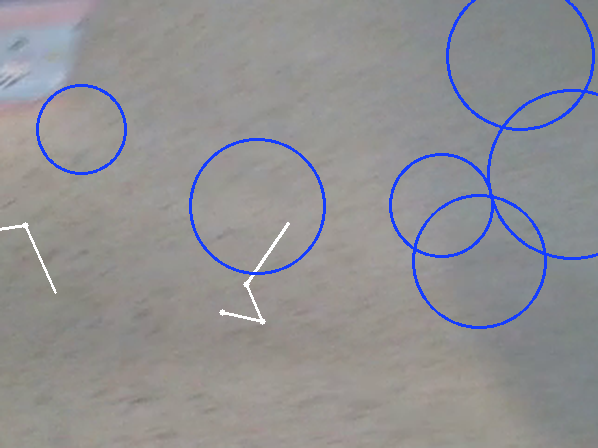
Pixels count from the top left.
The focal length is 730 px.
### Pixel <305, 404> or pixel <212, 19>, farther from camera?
Pixel <212, 19>.

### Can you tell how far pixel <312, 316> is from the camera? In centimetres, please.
Approx. 35.5 centimeters.

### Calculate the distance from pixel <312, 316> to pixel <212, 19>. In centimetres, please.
Approx. 18.6 centimeters.

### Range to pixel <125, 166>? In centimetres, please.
Approx. 34.9 centimeters.

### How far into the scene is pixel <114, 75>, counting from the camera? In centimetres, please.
Approx. 37.2 centimeters.

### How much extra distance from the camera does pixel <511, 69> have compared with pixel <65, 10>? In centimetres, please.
Approx. 22.8 centimeters.

